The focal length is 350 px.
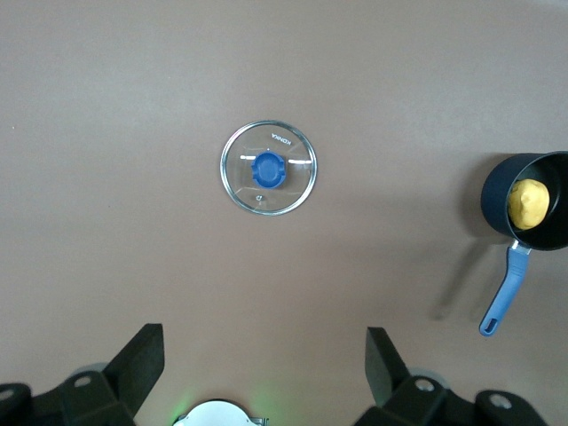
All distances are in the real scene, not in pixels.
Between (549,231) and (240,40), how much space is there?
0.653m

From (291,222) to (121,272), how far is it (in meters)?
0.343

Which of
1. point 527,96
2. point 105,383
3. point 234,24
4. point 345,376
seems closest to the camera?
point 105,383

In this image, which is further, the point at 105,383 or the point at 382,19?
the point at 382,19

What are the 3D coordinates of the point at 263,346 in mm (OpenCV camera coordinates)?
(-48, 266, 703)

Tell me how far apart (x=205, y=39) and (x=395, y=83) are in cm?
33.8

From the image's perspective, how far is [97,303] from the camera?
671 mm

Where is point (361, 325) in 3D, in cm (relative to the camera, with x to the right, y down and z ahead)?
(15.3, 22.1, 70.0)

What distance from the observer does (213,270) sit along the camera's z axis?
0.665 m

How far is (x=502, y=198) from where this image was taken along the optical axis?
0.579 meters

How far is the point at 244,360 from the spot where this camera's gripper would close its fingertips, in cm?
59.7

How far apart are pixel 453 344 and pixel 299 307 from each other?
0.337m

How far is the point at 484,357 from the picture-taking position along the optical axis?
726 mm

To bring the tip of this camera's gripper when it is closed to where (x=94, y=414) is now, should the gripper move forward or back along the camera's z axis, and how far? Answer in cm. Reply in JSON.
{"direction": "back", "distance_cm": 8.0}

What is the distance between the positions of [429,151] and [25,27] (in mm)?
727

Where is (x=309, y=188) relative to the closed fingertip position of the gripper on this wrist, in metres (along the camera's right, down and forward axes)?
(0.052, -0.114, 0.470)

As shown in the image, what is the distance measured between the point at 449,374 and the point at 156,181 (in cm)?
72.0

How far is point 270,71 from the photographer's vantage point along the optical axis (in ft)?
1.953

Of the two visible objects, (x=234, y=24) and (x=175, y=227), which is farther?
(x=175, y=227)

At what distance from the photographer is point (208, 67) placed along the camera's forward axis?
59.0cm

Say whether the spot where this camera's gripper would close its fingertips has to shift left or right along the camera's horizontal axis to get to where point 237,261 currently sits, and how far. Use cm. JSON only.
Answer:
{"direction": "left", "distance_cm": 8.5}

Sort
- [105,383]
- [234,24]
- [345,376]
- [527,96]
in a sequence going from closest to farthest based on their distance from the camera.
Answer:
[105,383]
[234,24]
[527,96]
[345,376]

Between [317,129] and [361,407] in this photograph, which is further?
[361,407]

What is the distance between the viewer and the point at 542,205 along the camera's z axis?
0.605 m

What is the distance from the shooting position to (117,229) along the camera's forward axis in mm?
642

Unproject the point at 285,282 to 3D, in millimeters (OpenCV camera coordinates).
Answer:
(-3, 129, 676)

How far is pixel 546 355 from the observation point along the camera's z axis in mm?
731
